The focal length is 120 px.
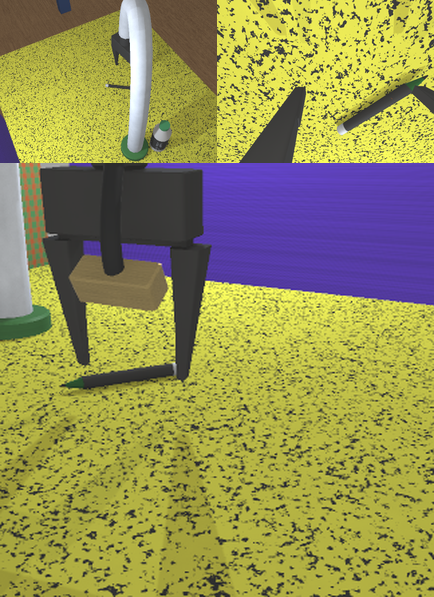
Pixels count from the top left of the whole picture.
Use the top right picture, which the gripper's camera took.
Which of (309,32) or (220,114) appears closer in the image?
(309,32)

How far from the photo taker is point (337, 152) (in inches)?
7.82

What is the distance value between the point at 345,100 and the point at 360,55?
55 millimetres

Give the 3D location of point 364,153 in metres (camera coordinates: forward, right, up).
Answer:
(0.204, 0.066, -0.121)

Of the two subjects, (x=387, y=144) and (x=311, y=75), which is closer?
(x=311, y=75)

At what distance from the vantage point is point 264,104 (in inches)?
5.47

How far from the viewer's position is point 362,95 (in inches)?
5.43

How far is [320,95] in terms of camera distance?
13.6cm

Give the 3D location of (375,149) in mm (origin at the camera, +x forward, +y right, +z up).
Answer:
(199, 82, -111)

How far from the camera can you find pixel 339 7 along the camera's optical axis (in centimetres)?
9.2

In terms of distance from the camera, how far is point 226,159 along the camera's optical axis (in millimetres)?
196

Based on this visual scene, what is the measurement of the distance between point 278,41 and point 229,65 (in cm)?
5.4

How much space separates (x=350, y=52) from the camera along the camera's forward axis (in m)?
0.111

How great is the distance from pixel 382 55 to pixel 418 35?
0.108ft

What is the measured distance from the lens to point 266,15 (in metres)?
0.092

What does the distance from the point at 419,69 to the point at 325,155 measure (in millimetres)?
183

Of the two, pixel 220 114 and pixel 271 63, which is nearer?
pixel 271 63
